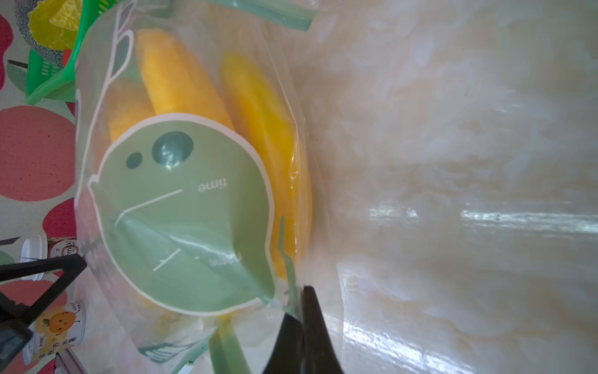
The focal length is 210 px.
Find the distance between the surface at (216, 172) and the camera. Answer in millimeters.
89 millimeters
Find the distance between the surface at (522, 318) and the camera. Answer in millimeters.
104 millimeters
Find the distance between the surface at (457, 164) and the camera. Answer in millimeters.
123 millimeters
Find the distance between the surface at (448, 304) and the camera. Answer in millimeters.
120 millimeters
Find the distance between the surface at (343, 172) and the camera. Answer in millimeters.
159 millimeters
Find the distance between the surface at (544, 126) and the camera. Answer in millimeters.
107 millimeters
